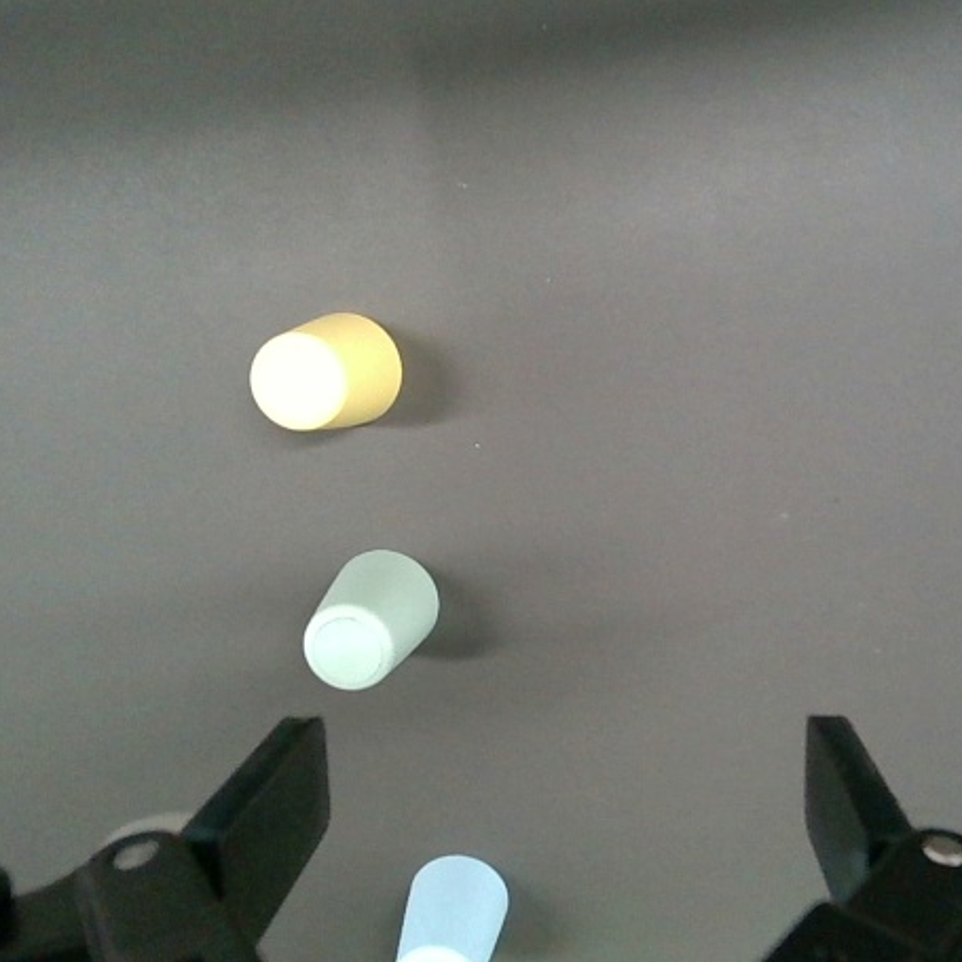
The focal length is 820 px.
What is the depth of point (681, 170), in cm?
52.7
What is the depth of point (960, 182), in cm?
52.7
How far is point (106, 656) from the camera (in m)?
0.595
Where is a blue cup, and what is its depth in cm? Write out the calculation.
Position in the image: (451, 910)
Endpoints: (407, 904), (505, 922)
Size in the image = sqrt((505 - 407)^2 + (922 - 904)^2) = 100 px
Physical size ≈ 7.4 cm
Depth = focal length * physical size / size in the image = 820 * 7.4 / 100 = 60.7 cm
